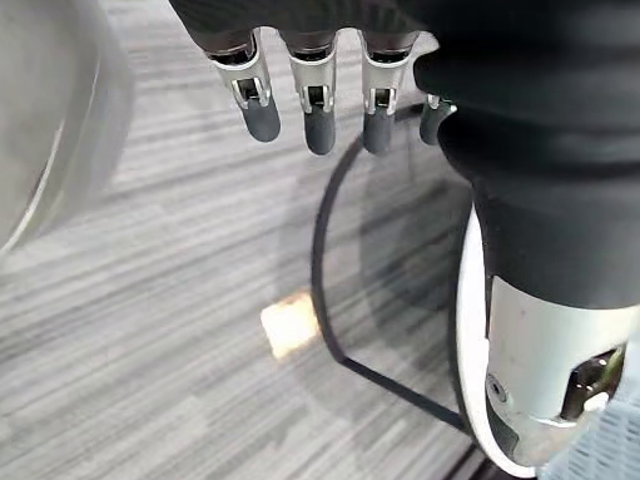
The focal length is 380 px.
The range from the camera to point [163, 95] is 60 cm.
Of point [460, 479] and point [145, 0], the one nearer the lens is point [145, 0].
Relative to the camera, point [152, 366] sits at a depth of 63 cm.
